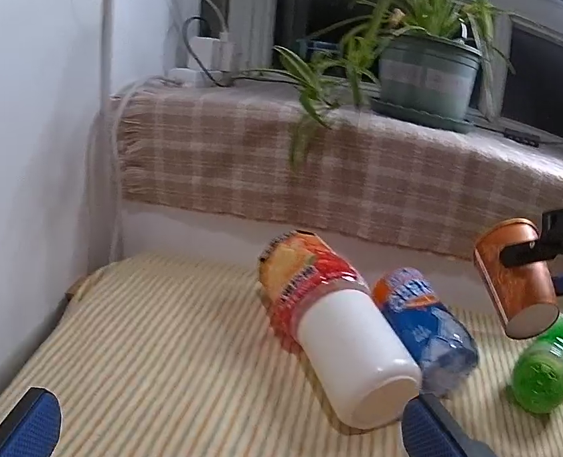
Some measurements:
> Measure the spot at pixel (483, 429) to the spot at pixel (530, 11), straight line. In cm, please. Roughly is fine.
The segment joining the spot at pixel (483, 429) and the spot at pixel (530, 11) has a length of 118 centimeters.
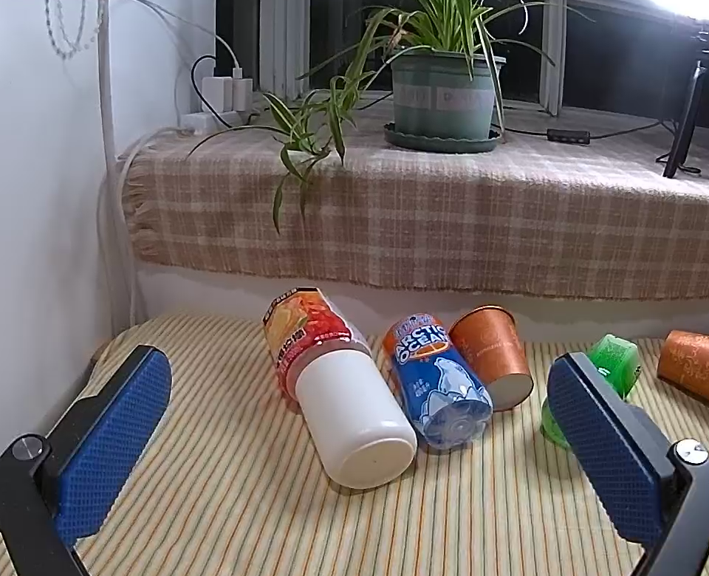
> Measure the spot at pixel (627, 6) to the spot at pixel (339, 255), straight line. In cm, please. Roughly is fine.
The segment joining the spot at pixel (627, 6) and the spot at pixel (339, 255) has a length of 110 centimeters.
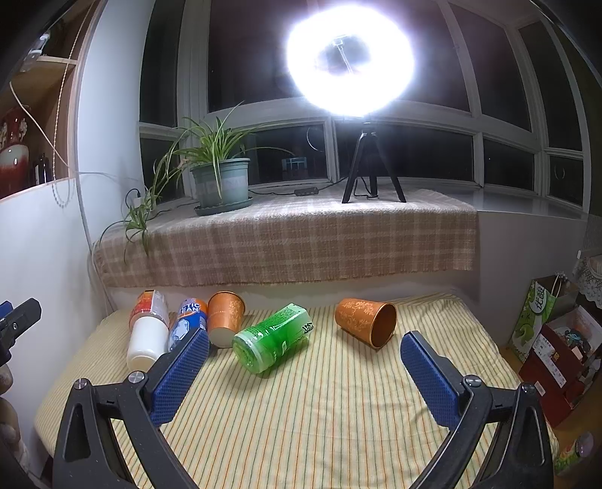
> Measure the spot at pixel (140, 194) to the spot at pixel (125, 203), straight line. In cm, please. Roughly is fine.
The segment joining the spot at pixel (140, 194) and the spot at pixel (125, 203) has a length of 9 centimeters.
